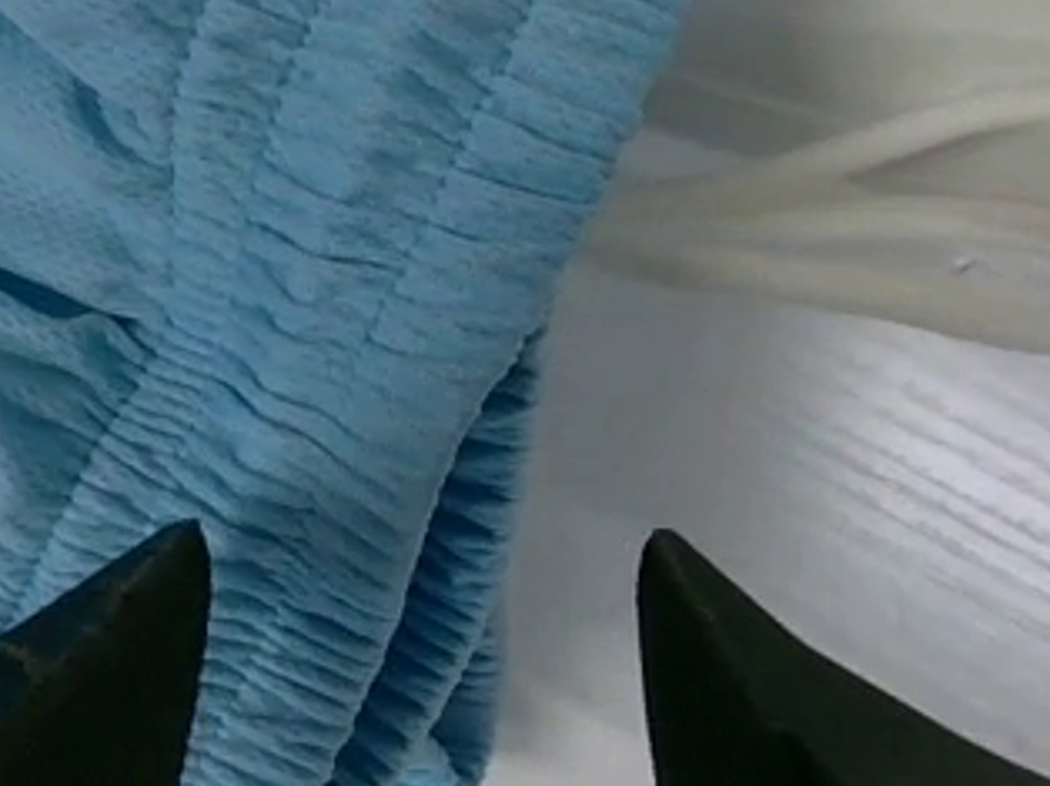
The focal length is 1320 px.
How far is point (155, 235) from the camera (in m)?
0.156
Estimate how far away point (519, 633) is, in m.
0.234
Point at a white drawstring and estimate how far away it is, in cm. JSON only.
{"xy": [727, 229], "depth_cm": 18.6}
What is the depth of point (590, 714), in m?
0.237
